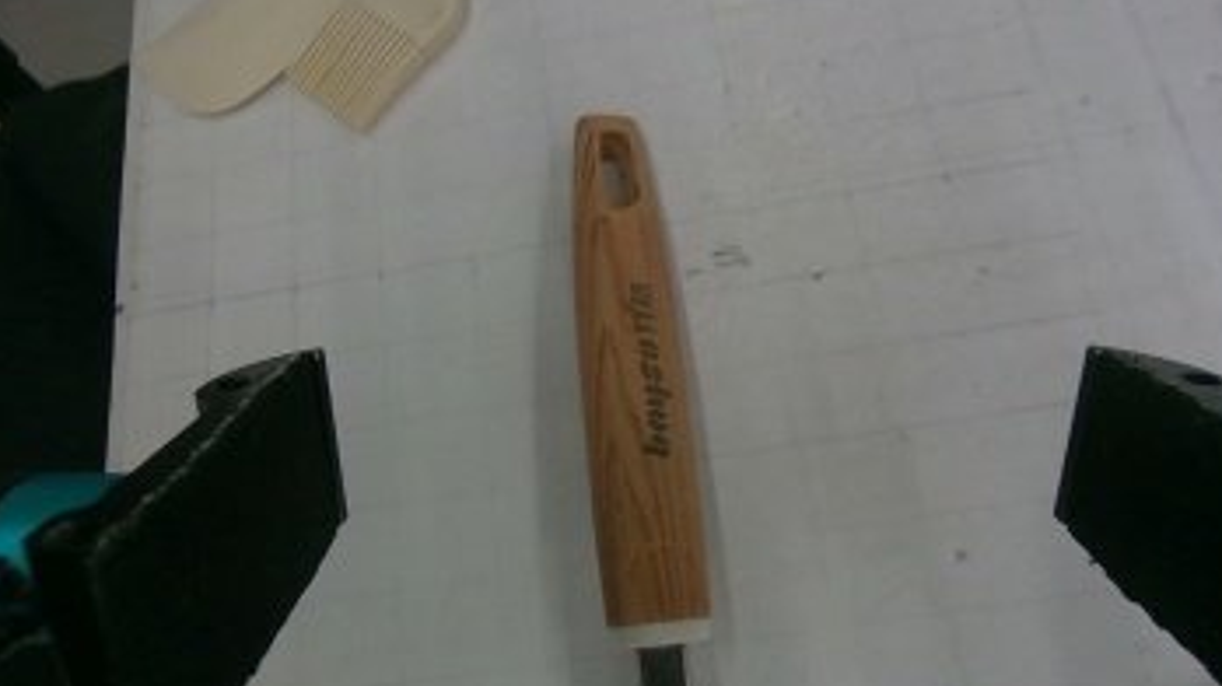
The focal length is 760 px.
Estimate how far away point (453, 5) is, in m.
0.210
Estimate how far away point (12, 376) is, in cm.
30.4
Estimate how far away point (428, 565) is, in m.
0.174
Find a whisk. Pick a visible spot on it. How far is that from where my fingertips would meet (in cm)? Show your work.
Where the fingertips would meet: at (676, 389), depth ≈ 11.2 cm
Whisk: at (639, 400), depth ≈ 15.7 cm
Ahead = object depth − fingertip depth = 15.7 − 11.2 = 4.5 cm
Right of the fingertips ≈ -0.4 cm
Down from the fingertips ≈ 0.5 cm
Distance = √(ahead² + right² + down²) = √(4.5² + (-0.4)² + 0.5²) = 4.5 cm
